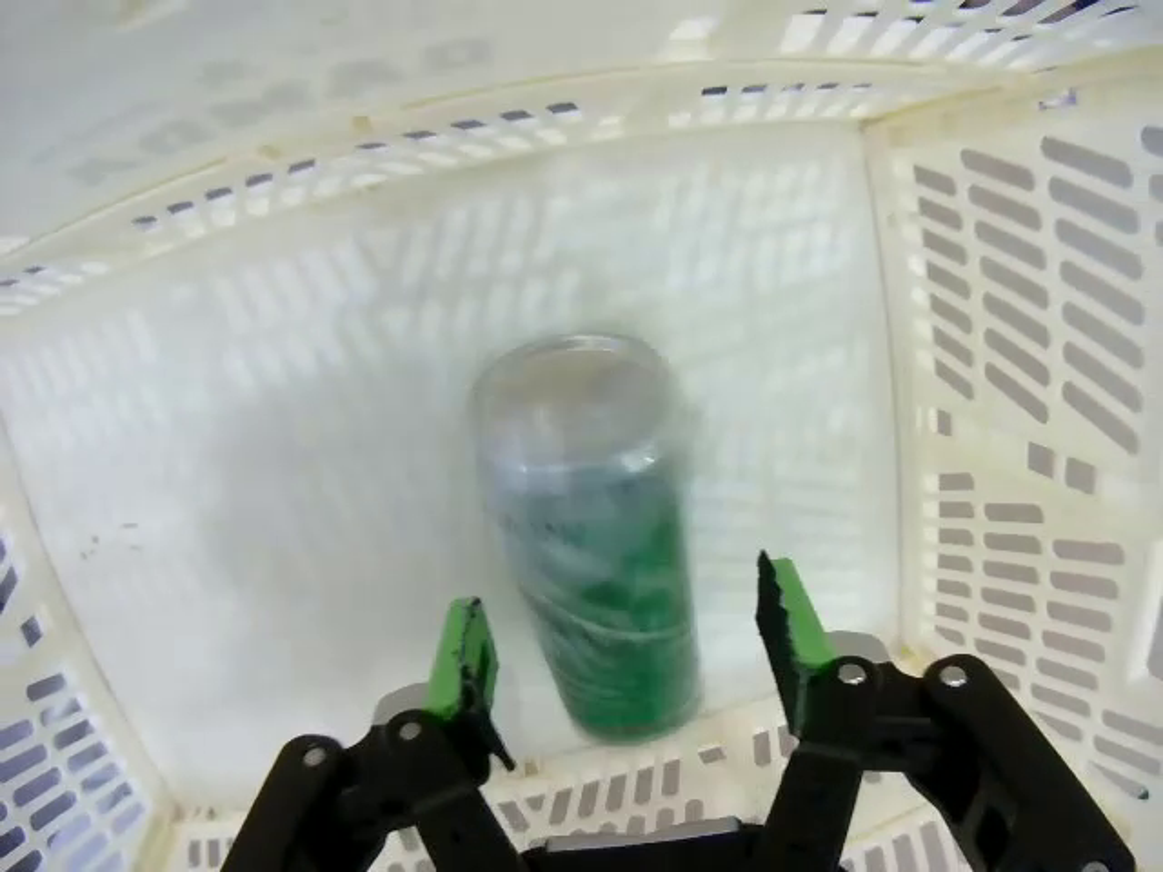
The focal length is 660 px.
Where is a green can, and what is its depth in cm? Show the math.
Position in the image: (575, 418)
Opposite edges: (505, 546), (682, 531)
Size in the image = √((682 - 505)² + (546 - 531)²) = 178 px
True size ≈ 5.8 cm
Distance = focal length × true size / size in the image = 660 × 5.8 / 178 = 21.5 cm
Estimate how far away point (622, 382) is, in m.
0.216
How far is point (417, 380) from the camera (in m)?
0.215
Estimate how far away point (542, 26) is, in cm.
8.4
